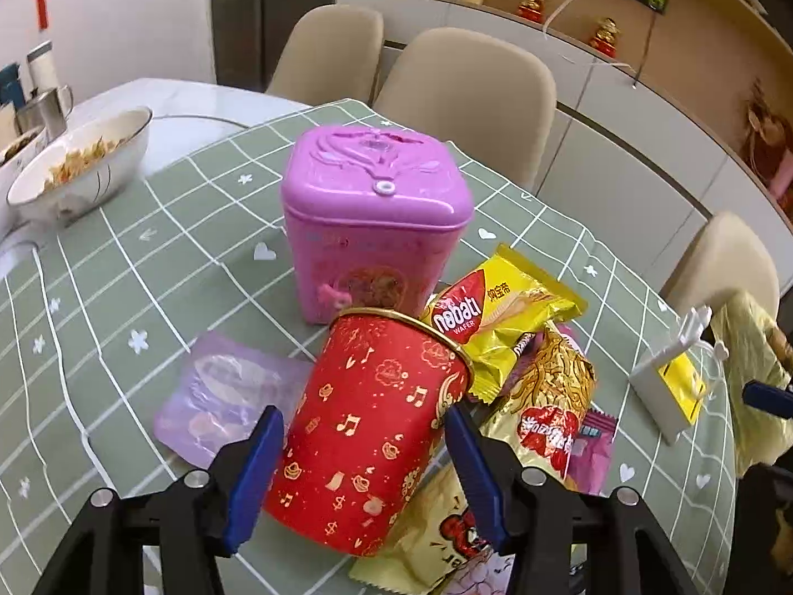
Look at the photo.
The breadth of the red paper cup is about 5 cm.
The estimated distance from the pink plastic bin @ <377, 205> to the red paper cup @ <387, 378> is 6 cm.
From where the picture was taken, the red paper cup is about 11 cm away.
